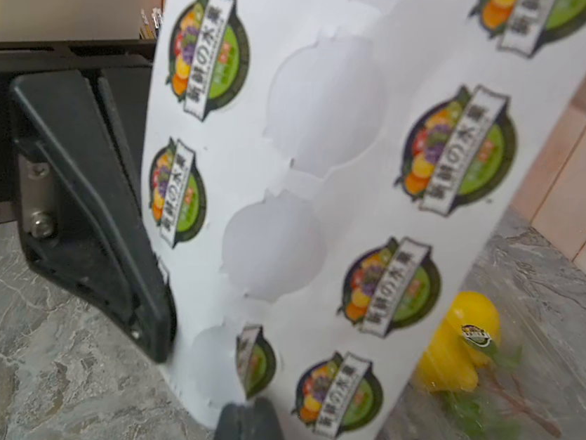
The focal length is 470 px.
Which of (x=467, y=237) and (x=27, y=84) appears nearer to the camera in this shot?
(x=467, y=237)

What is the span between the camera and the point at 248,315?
98mm

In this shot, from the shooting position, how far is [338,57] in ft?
0.23

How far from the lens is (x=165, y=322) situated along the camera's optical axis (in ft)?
0.35

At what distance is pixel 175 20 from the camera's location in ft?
0.27

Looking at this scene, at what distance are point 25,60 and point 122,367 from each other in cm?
33.6

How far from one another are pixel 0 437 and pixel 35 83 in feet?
1.09

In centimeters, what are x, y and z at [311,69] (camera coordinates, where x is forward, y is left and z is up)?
(7.2, -0.3, 2.2)

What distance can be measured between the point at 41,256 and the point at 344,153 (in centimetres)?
11.5

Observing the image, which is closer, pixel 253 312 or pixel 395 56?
pixel 395 56

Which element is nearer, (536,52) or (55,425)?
(536,52)

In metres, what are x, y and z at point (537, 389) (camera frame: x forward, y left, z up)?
(0.486, -0.226, -0.144)

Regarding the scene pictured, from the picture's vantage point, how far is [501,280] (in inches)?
23.37

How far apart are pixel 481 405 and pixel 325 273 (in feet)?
1.39

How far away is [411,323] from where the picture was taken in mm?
93

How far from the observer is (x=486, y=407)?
17.99 inches

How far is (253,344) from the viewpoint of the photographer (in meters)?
0.10

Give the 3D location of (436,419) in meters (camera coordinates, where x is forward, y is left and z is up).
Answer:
(0.441, -0.120, -0.157)

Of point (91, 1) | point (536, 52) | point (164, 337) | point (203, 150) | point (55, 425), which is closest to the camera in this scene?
point (536, 52)

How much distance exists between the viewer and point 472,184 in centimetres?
7.8

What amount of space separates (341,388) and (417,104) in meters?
0.06

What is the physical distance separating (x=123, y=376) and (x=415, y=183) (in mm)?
392

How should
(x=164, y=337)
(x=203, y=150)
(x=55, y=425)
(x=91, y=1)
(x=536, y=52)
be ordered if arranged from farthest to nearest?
(x=55, y=425) → (x=91, y=1) → (x=164, y=337) → (x=203, y=150) → (x=536, y=52)
